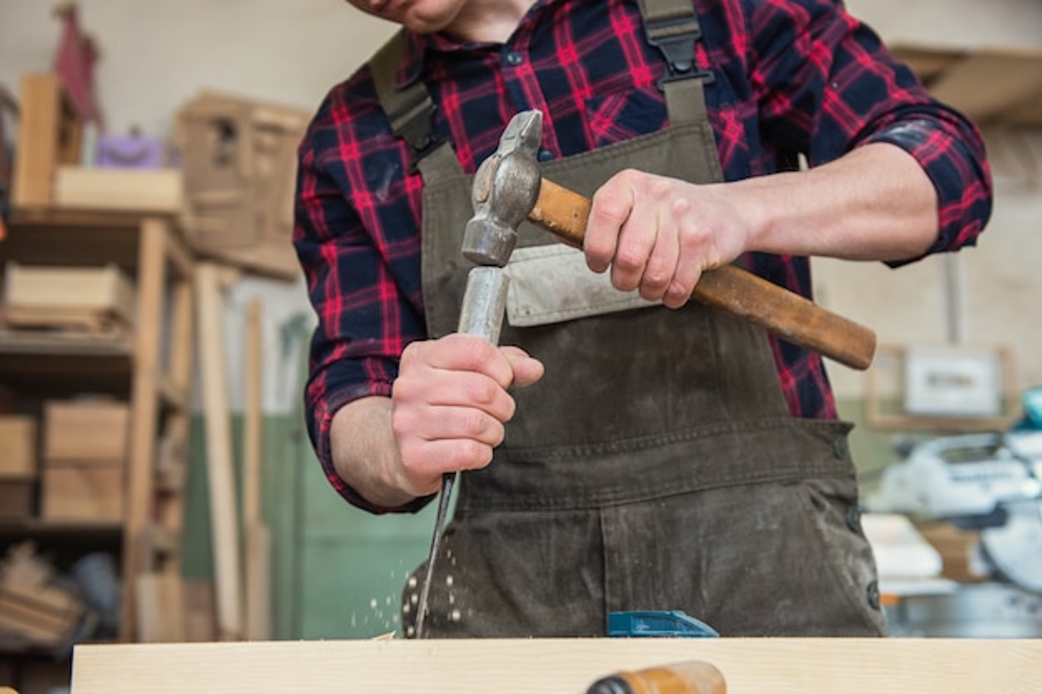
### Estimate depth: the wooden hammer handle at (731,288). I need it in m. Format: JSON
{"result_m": 1.61}

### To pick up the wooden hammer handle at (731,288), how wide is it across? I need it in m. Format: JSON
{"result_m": 0.04}

